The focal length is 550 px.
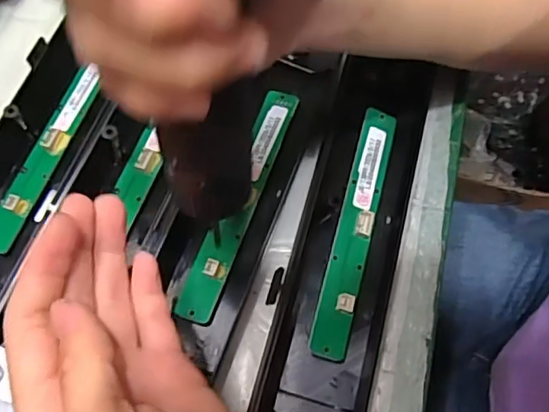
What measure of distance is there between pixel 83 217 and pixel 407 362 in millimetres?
168

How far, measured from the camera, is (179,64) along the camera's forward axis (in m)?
0.141

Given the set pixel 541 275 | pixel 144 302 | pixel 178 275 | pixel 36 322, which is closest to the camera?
pixel 36 322

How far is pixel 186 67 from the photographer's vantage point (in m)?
0.142

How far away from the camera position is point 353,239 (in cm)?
28.4

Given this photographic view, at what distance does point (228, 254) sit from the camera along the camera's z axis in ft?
0.940

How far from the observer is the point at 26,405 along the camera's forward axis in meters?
0.186

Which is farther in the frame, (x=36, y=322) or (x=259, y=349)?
(x=259, y=349)

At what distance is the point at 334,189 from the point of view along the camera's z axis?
0.987 feet

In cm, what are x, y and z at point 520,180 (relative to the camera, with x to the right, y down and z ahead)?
(46.8, -4.8, 105.3)

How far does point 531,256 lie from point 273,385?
29.4cm

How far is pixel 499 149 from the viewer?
1061 millimetres

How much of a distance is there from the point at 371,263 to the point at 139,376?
0.130 meters

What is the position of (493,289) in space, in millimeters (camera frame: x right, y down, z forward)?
(181, 69, 458)

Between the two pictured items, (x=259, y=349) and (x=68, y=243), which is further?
(x=259, y=349)

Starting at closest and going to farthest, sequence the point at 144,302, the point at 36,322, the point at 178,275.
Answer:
the point at 36,322
the point at 144,302
the point at 178,275

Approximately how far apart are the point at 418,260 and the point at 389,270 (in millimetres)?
19

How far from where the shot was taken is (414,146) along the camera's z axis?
0.316m

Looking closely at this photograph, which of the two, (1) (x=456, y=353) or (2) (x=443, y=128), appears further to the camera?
(1) (x=456, y=353)

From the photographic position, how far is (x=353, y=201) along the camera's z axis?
0.958ft

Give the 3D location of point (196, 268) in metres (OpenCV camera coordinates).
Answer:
(-0.040, 0.032, 0.282)

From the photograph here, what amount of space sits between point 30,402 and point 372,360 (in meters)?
0.157

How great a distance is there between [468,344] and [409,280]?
0.674ft
